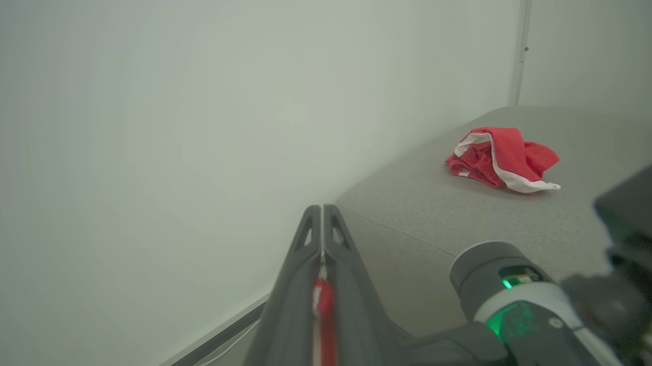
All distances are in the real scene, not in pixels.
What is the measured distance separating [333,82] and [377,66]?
0.17 m

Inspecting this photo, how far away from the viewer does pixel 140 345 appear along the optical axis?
20.67 inches

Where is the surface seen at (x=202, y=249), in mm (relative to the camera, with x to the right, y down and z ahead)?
(-271, 167, 555)

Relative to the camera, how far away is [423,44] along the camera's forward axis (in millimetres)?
798

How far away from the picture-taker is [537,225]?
0.37 m

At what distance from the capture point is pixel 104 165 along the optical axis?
39.9cm

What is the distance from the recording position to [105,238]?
429mm

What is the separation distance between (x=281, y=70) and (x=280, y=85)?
31mm

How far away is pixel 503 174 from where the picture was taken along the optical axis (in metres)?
0.42

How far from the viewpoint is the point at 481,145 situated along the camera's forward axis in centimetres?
47.7

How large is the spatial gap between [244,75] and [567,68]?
1.36 meters

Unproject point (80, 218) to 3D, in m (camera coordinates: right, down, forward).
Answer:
(-0.403, 0.072, 0.397)

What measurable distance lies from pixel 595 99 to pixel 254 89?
1.40 m

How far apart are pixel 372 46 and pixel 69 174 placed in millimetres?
698

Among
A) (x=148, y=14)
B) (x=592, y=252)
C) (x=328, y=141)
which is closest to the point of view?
(x=592, y=252)

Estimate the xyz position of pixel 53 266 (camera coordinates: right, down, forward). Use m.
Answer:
(-0.449, 0.152, 0.390)

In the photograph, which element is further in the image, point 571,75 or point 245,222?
point 571,75

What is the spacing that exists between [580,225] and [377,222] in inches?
12.11

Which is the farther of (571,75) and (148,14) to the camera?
(571,75)

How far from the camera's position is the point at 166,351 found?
56.7 cm

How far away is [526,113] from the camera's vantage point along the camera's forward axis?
0.84 metres

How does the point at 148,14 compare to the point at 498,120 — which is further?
the point at 498,120

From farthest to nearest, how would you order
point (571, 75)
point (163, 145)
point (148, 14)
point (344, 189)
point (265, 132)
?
1. point (571, 75)
2. point (344, 189)
3. point (265, 132)
4. point (163, 145)
5. point (148, 14)
